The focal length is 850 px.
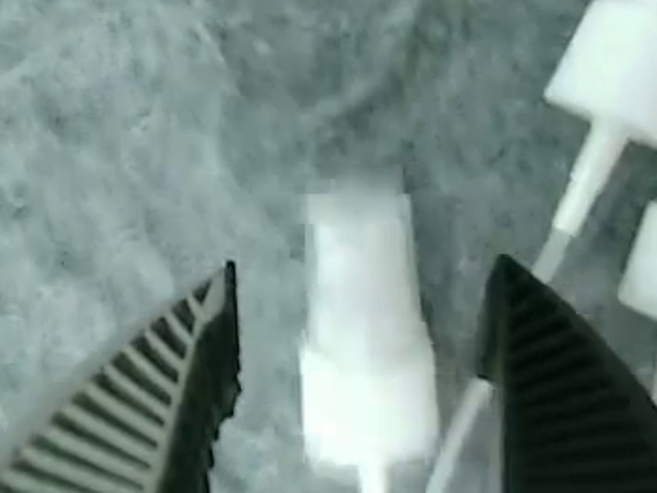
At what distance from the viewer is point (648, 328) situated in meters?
0.146

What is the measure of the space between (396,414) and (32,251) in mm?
70

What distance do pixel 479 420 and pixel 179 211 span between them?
64 millimetres

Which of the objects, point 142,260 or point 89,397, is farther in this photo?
point 142,260

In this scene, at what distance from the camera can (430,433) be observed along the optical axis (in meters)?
0.143

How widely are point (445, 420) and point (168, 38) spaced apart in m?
0.082

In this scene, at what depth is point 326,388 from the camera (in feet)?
0.464

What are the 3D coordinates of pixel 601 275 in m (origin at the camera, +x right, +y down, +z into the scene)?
(0.046, 0.005, 0.145)

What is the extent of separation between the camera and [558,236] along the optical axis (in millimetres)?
144

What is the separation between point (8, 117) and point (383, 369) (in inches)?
3.03

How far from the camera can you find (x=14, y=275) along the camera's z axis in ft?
0.500

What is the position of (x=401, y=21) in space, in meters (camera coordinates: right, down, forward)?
(0.012, -0.037, 0.137)

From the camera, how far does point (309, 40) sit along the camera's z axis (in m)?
0.139

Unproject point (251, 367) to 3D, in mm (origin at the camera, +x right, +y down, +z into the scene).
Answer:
(-14, 22, 154)

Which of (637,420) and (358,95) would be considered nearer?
(637,420)

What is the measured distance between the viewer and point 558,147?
0.140 meters

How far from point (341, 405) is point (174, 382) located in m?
0.043

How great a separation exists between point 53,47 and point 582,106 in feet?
0.285

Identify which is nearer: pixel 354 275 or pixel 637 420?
pixel 637 420

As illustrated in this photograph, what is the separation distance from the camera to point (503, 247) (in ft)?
0.476

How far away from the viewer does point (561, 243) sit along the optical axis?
0.144 m
